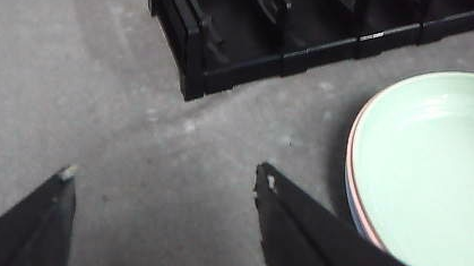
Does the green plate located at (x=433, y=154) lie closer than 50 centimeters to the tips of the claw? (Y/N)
Y

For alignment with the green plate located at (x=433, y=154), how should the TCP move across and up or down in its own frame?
19.3 centimeters right, 12.7 centimeters down

